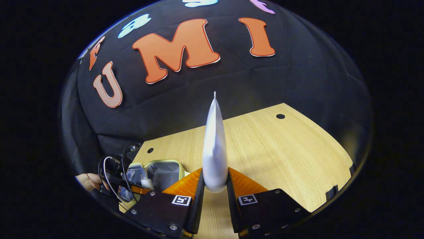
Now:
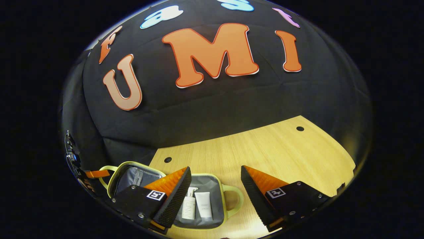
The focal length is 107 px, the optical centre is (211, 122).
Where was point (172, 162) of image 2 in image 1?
[153, 152]
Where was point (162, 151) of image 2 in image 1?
[147, 143]
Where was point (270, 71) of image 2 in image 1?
[234, 58]
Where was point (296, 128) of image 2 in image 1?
[276, 116]
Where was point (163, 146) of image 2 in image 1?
[148, 139]
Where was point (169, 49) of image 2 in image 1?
[138, 53]
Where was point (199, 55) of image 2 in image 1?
[161, 54]
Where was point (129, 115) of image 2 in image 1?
[115, 112]
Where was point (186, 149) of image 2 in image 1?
[166, 140]
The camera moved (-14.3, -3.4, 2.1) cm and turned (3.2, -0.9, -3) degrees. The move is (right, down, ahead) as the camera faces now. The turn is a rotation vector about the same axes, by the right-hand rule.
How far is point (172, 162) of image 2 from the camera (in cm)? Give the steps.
Match in image 1: (153, 152)
Lens distortion: too large to triangulate
Estimated depth: about 55.7 cm
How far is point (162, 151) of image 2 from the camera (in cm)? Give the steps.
Match in image 1: (147, 143)
Lens distortion: too large to triangulate
Estimated depth: about 66.4 cm
